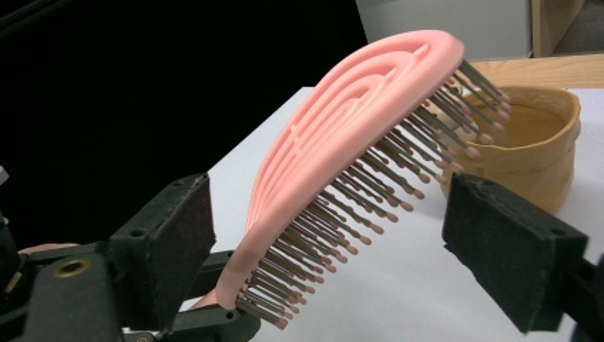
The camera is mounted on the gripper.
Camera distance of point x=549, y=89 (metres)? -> 0.195 m
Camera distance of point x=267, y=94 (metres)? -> 1.496 m
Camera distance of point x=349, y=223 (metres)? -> 0.293 m
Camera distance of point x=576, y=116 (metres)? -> 0.171 m
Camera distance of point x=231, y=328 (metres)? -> 0.128 m
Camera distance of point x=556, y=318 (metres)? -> 0.067 m
